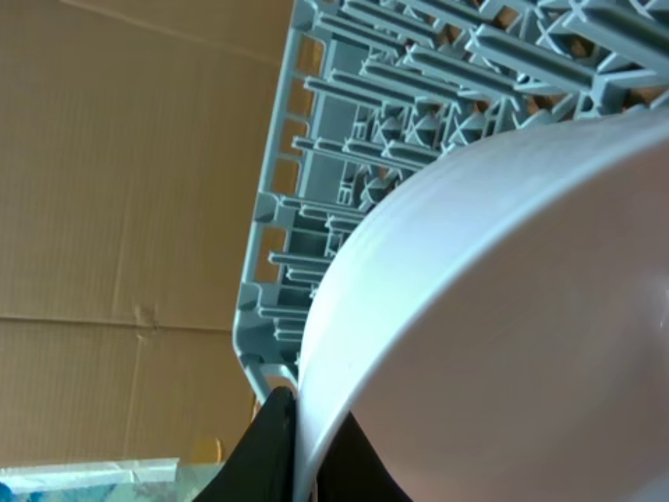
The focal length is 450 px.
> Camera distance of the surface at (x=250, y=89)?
23.4in
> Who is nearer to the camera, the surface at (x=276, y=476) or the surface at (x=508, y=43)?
the surface at (x=276, y=476)
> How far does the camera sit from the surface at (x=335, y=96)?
16.1in
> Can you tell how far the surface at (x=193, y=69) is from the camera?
22.0in
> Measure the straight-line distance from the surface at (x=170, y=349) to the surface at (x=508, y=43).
21.6in
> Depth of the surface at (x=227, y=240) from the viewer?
24.2in
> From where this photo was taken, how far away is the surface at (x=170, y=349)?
23.9in
